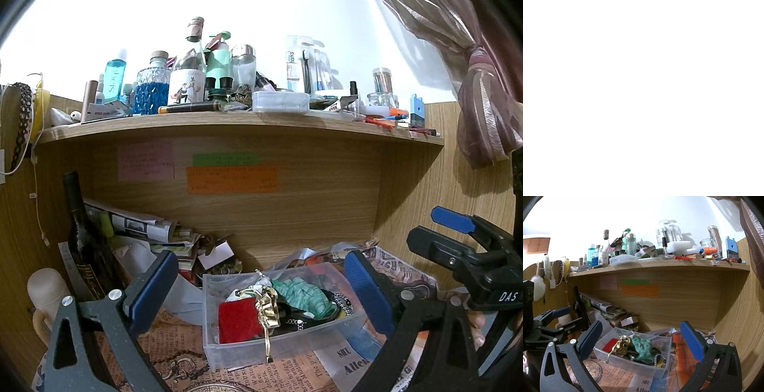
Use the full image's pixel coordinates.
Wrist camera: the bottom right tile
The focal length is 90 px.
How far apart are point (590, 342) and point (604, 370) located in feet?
0.906

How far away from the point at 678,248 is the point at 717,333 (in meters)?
0.409

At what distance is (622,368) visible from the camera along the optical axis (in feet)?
0.792

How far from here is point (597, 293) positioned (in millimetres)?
595

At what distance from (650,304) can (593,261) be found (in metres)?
0.341

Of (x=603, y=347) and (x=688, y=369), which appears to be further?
(x=603, y=347)

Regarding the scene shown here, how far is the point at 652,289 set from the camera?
17.65 inches

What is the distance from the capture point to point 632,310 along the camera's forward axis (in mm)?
517

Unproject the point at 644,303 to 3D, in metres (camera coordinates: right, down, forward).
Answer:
(0.019, 0.038, 0.480)

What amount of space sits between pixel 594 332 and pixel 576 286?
0.395 m

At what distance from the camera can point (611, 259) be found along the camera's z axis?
0.231 metres

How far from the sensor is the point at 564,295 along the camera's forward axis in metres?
0.390

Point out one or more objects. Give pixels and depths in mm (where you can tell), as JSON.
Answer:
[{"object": "gold scrunchie", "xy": [622, 344], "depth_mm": 271}, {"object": "clear plastic box", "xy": [628, 363]}, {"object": "green scrunchie", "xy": [643, 348], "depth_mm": 270}, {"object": "red cloth", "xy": [610, 344], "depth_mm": 304}]

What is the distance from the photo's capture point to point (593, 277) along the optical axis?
0.579m

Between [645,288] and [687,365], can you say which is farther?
[645,288]

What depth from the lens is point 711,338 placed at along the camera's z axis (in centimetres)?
34.1

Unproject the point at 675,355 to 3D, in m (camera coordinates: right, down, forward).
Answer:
(0.136, 0.240, 0.299)
